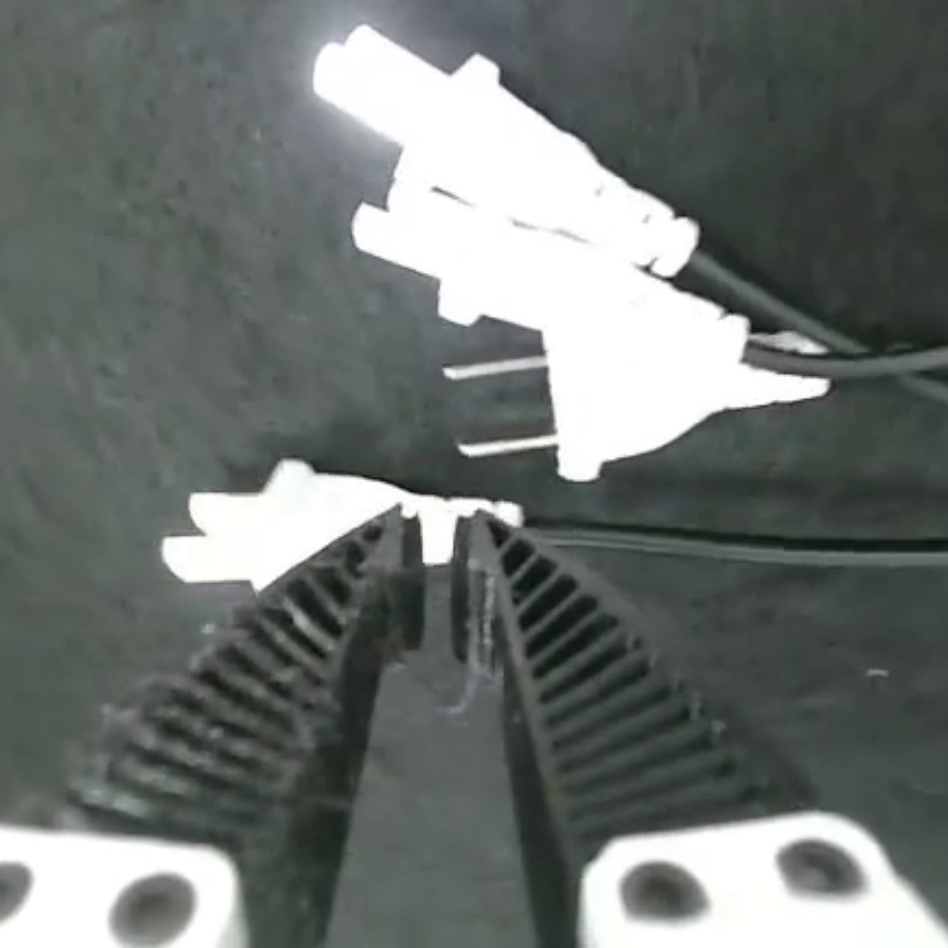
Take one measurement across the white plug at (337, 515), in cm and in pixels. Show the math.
Physical span ≈ 5.5 cm
Edges: (162, 540), (466, 497)
Span in pixels = √((466 - 162)² + (540 - 497)²) = 307 px
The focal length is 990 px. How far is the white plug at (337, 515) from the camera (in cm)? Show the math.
Depth = focal length × physical span / span in pixels = 990 × 5.5 / 307 = 17.7 cm
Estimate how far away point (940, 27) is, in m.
0.129
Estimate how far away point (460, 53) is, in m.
0.139
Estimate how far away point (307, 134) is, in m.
0.146
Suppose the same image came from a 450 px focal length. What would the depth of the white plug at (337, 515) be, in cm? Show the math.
Depth = focal length × physical span / span in pixels = 450 × 5.5 / 307 = 8.1 cm
